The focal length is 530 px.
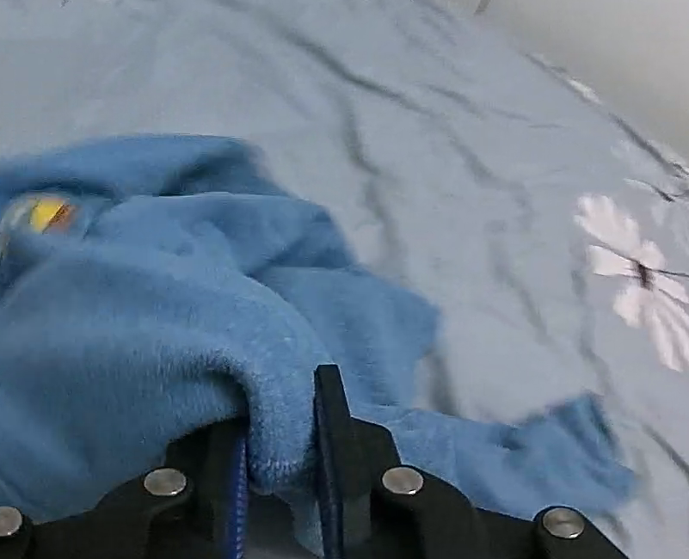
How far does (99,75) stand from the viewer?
415 millimetres

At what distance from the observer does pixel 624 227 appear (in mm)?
566

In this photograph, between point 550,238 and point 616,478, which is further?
point 550,238

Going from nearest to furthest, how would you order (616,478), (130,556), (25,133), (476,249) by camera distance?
(130,556), (616,478), (25,133), (476,249)

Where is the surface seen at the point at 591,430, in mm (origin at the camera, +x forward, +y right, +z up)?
(308, 162, -98)

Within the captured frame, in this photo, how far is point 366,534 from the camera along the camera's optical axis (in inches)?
2.89

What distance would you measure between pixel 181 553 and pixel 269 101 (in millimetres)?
460

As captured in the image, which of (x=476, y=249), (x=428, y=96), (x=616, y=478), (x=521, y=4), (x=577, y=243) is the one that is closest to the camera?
(x=616, y=478)

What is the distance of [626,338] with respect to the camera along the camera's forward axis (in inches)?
17.05

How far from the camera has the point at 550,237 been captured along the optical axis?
489 millimetres

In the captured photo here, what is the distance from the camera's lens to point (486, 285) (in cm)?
40.4

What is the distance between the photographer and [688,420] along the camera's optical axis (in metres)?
0.385

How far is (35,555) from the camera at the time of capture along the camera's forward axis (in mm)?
62

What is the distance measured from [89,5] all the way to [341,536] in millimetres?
584

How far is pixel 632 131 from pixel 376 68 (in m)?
0.525

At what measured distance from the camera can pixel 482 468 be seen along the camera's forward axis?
0.249 m

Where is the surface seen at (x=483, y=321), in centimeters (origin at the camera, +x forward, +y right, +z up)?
(37.3, 10.1, -3.1)

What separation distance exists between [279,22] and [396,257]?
1.227 ft

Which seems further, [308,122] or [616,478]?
[308,122]

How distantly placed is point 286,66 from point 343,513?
53.0 centimetres

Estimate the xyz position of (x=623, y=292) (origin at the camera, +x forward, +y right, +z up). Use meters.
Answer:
(0.479, 0.281, -0.017)

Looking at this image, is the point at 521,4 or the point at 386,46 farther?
the point at 521,4

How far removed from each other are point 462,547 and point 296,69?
0.542m
